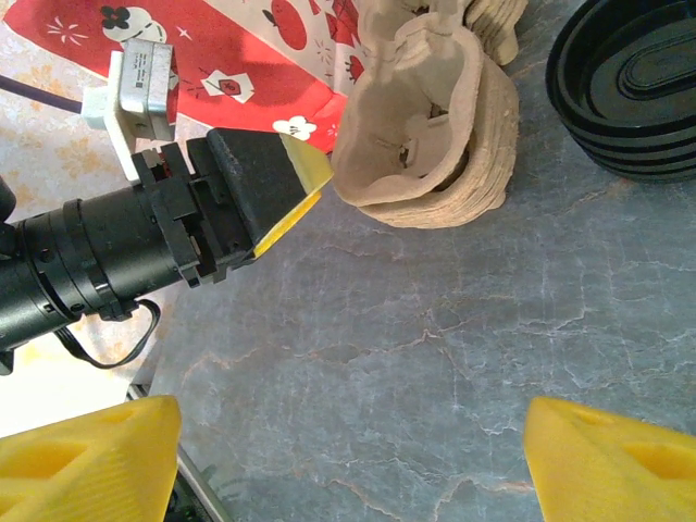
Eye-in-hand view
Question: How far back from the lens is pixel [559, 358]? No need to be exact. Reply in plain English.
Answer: Its depth is about 236 millimetres.

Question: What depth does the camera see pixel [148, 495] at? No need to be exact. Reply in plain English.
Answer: 80 millimetres from the camera.

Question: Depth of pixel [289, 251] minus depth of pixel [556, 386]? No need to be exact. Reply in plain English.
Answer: by 212 millimetres

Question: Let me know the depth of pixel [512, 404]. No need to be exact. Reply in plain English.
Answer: 249 millimetres.

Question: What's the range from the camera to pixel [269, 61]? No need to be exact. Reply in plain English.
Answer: Roughly 316 millimetres.

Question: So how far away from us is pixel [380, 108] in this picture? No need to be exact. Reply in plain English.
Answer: Approximately 288 millimetres.

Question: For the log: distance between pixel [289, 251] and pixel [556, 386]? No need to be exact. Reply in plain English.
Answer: 288 millimetres

